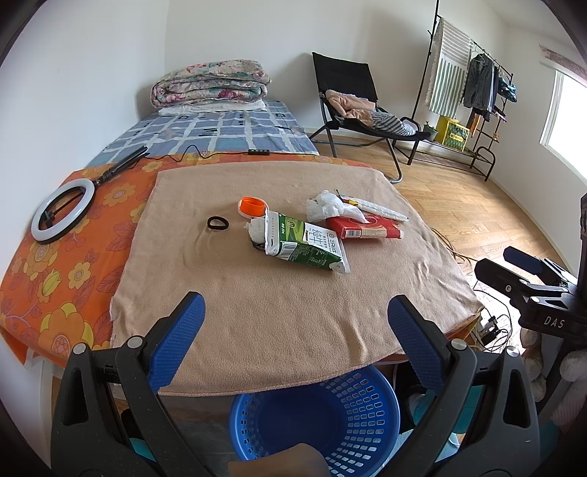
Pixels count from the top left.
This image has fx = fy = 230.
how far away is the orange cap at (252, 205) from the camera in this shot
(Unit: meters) 0.407 meters.
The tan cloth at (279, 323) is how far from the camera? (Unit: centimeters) 28.4 centimeters.
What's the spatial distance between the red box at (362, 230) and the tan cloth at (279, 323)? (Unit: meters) 0.213 meters.
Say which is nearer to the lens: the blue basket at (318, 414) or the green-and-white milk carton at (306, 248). The green-and-white milk carton.
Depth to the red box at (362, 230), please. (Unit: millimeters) 387 millimeters.
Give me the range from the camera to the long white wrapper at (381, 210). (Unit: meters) 0.504 meters.
